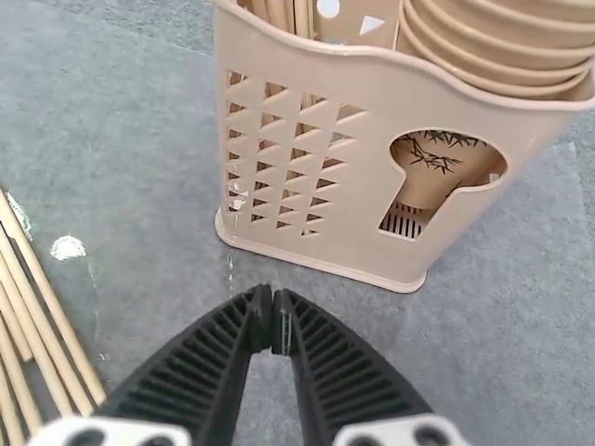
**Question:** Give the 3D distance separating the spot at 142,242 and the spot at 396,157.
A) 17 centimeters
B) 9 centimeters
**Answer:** A)

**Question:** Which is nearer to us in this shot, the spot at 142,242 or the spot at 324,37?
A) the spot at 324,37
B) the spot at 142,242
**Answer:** A)

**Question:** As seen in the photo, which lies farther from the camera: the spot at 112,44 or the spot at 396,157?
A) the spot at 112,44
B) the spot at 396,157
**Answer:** A)

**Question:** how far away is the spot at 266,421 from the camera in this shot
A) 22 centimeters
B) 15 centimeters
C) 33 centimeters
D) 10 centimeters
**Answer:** A)

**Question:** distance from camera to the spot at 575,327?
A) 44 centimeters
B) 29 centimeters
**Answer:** B)

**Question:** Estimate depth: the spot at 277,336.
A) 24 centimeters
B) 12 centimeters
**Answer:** B)

